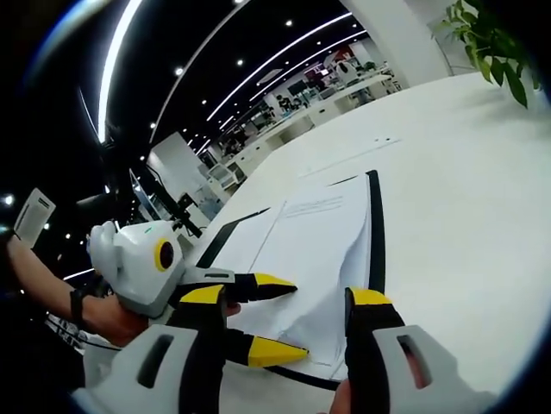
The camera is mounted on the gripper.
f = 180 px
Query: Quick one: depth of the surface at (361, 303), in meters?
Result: Roughly 0.076 m from the viewpoint.
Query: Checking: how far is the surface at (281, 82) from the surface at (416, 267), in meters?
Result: It's about 6.741 m.
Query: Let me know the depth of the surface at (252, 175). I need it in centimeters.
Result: The surface at (252, 175) sits about 94.7 cm away.
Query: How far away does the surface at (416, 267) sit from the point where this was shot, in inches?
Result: Close to 5.0 in.
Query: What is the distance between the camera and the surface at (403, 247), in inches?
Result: 6.0 in or so.
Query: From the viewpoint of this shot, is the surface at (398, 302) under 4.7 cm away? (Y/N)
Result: N
